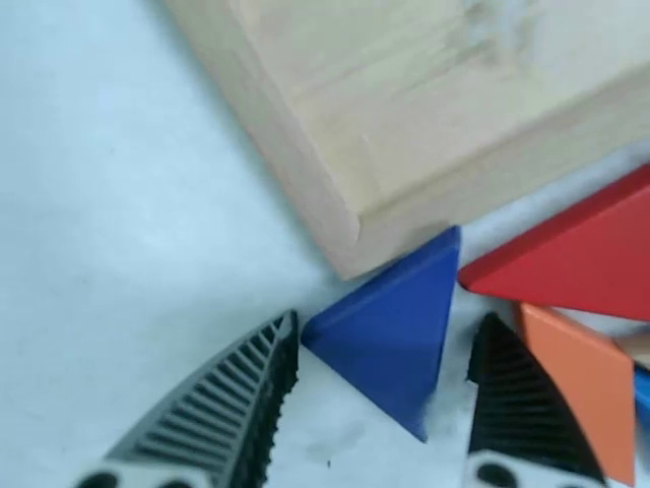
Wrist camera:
Which has the larger depth value, the surface at [285, 416] or the surface at [565, 137]?
Answer:
the surface at [285, 416]
Estimate the true distance between the surface at [532, 235] and the surface at [27, 468]. [centimetres] Roughly is fine.
Answer:
~16 cm
Check whether the surface at [111, 245] lies at a greater depth than the surface at [27, 468]. Reply YES or NO.
Answer:
NO
What's the 3D distance the surface at [285, 416] to the surface at [373, 17] (centimetres)? Roughly is fine.
Answer:
~11 cm
